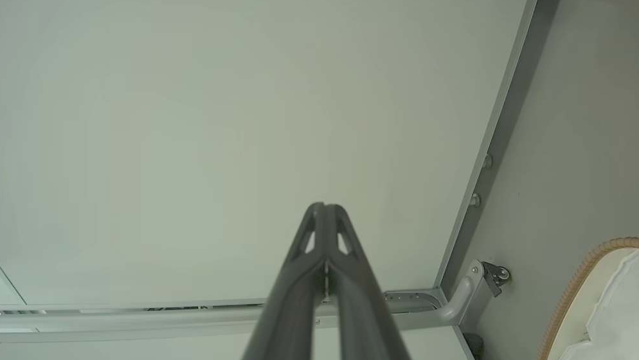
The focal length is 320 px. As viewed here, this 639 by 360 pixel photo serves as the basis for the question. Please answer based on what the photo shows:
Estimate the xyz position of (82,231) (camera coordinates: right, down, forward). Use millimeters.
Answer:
(-533, 116, 689)

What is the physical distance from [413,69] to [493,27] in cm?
15.2

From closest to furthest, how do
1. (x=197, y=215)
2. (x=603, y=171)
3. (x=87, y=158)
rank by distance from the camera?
(x=603, y=171) → (x=87, y=158) → (x=197, y=215)

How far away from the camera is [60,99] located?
54.4cm

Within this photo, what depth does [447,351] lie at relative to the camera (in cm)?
73.7

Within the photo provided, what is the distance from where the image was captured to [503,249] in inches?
28.73

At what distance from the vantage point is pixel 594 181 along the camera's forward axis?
1.643ft

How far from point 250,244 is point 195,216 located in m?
0.150

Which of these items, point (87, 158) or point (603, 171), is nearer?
point (603, 171)

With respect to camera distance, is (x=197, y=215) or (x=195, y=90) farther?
(x=197, y=215)

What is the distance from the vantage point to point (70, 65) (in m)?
0.520

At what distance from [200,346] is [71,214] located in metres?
0.415

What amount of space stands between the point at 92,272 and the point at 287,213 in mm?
506

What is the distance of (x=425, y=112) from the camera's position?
637 millimetres

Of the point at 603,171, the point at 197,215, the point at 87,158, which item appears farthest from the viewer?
the point at 197,215

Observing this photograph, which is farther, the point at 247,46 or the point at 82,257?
the point at 82,257

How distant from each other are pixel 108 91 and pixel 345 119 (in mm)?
436

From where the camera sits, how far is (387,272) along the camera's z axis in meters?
0.872

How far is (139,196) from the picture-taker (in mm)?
664

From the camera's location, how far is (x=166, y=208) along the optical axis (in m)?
0.688

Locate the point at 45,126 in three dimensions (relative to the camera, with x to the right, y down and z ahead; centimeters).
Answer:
(-50.7, -9.9, 56.5)

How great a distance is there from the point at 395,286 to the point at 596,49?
0.700 metres

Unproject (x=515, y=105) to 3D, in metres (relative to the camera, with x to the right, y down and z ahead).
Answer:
(0.428, -0.162, 0.686)
